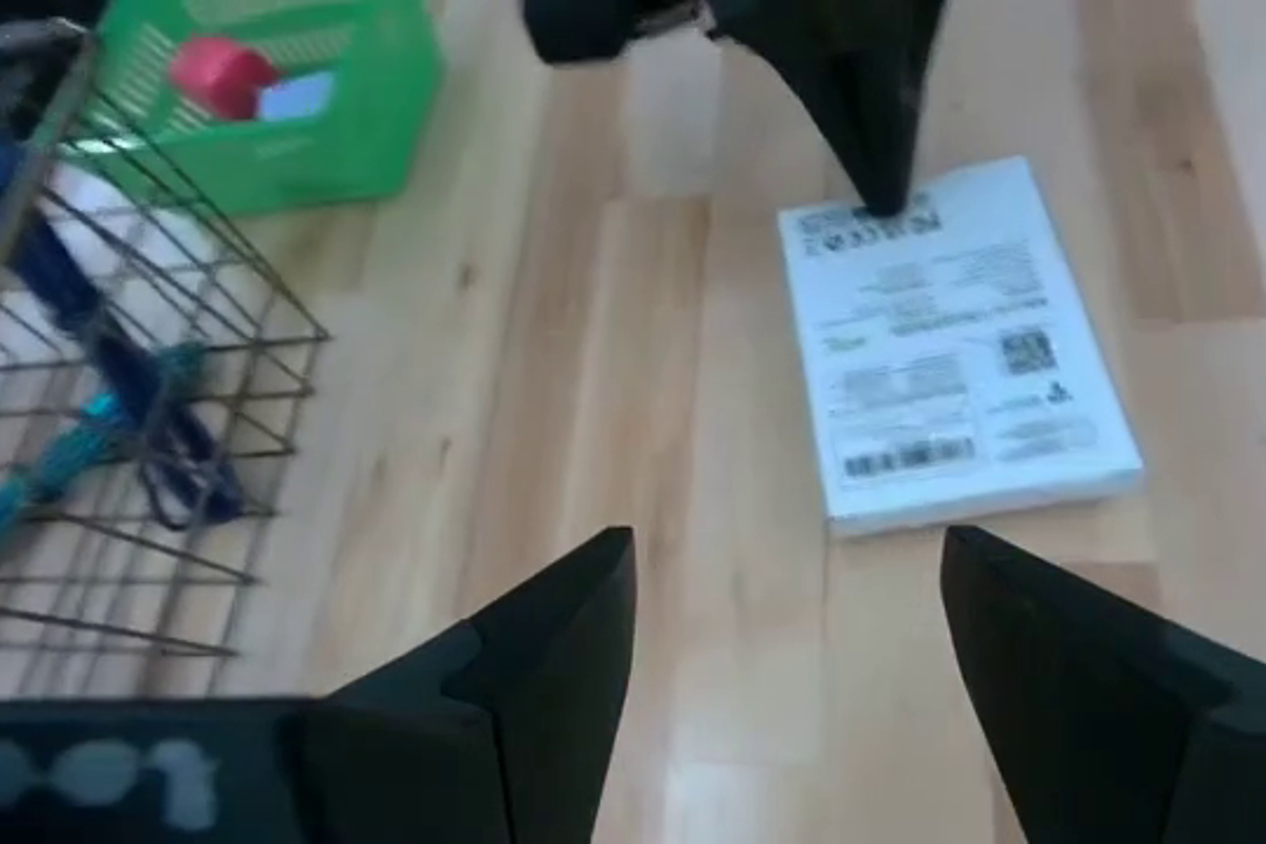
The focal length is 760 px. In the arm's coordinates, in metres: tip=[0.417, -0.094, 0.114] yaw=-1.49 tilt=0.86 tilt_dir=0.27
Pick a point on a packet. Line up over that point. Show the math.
Packet: at (955, 341)
Spot straight below the gripper: (857, 697)
Error right in the picture ≈ 0.041 m
Error up in the picture ≈ 0.104 m
Picture right, in the arm's axes = (cos(yaw), sin(yaw)) = (cos(-1.49), sin(-1.49)) = (0.081, -0.997)
Picture up, in the arm's axes = (-sin(yaw), cos(yaw)) = (0.997, 0.081)
Move = error right × picture right + error up × picture up = 0.041 × (0.081, -0.997) + 0.104 × (0.997, 0.081) = (0.107, -0.032) m
New position = tip + move = (0.417, -0.094) + (0.107, -0.032) = (0.524, -0.126) m
Length of the move = √(0.107² + (-0.032)²) = 0.112 m
Lined up to begin with (within 0.02 m)? 0.112 ≥ 0.02, so no
